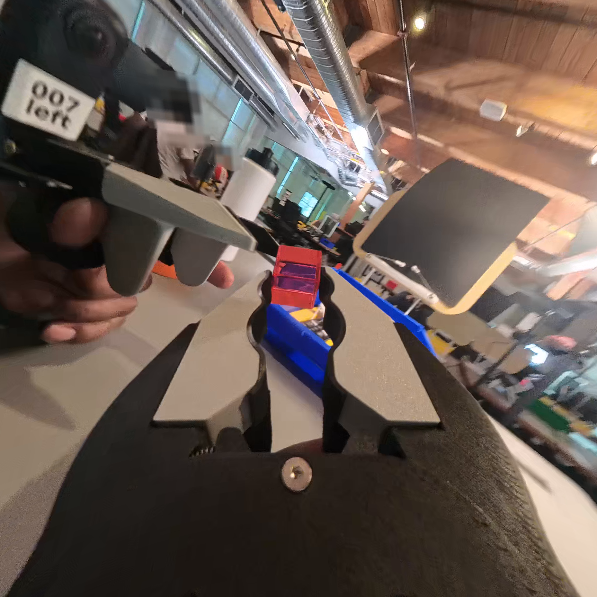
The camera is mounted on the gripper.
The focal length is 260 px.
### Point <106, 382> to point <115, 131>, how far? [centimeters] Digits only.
373.6

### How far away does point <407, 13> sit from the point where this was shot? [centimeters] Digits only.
286.8

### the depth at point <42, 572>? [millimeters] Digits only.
42

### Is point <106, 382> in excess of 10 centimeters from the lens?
Yes

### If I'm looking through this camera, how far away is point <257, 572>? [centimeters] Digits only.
4.0

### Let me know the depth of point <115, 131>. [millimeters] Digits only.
2808

